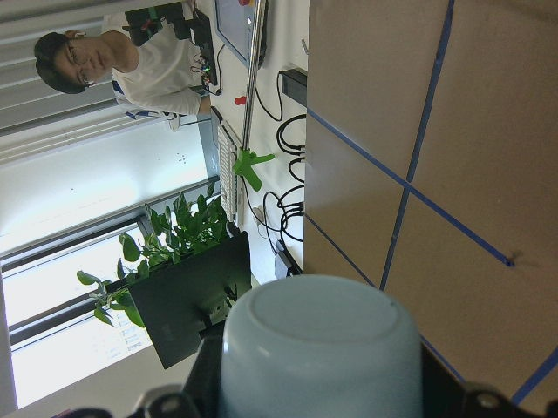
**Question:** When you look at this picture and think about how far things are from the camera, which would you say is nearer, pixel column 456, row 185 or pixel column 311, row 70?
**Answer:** Pixel column 456, row 185 is closer.

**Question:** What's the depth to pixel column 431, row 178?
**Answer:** Pixel column 431, row 178 sits about 19.4 inches away.

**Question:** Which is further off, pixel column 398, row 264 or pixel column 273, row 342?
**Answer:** Pixel column 398, row 264, I'd say.

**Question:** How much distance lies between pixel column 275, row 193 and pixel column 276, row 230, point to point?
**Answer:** 5.6 inches

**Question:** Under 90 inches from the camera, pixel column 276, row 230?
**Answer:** Yes

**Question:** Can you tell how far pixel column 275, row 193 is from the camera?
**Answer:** The depth is 44.3 inches.

